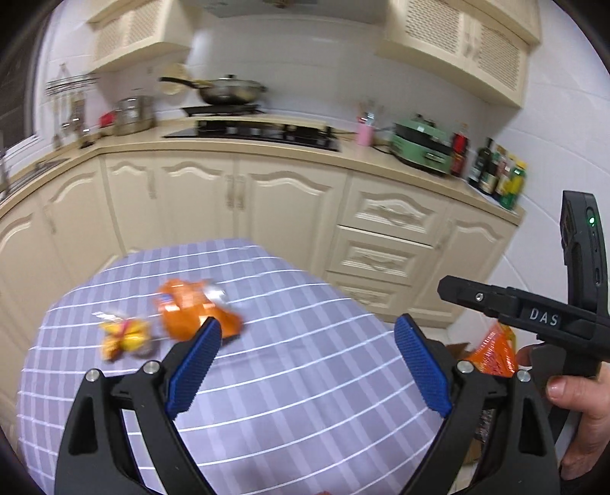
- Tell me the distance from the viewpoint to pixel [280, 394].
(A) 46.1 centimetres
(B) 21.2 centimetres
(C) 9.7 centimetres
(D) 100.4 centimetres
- B
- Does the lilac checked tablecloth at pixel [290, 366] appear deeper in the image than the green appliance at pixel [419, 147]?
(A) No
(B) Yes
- A
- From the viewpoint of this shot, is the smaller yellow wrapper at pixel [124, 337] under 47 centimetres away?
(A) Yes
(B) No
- A
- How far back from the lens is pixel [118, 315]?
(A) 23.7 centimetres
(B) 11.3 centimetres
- A
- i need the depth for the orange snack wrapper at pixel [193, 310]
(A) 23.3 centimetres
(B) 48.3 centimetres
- A
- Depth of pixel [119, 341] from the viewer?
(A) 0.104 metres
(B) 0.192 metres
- B
